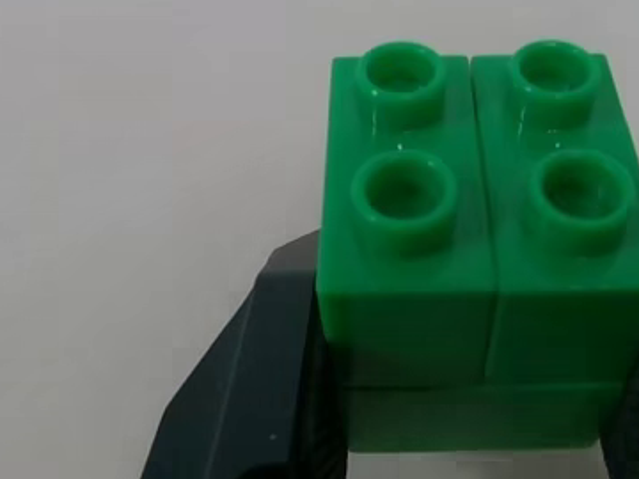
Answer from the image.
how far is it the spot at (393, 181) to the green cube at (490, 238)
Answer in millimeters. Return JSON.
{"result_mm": 11}
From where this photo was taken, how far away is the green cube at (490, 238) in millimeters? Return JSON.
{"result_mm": 68}
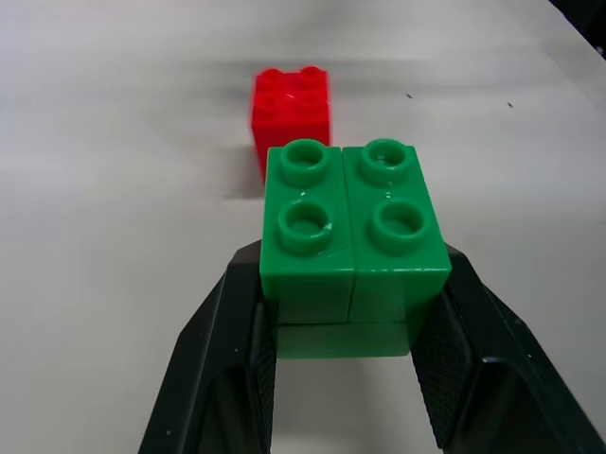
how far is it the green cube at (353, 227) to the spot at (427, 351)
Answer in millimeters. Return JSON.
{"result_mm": 30}
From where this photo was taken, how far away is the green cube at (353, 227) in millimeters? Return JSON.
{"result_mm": 71}
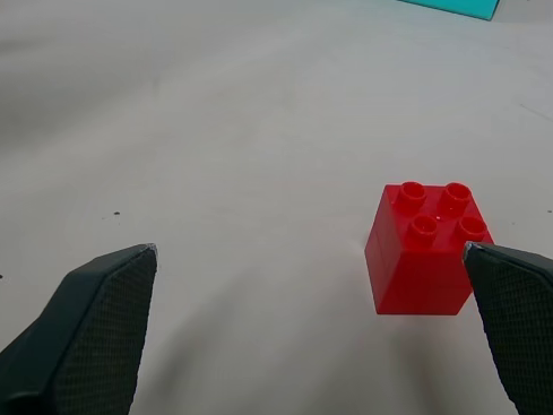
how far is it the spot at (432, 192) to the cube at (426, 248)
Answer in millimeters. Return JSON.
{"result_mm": 25}
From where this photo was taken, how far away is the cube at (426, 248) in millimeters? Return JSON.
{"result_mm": 131}
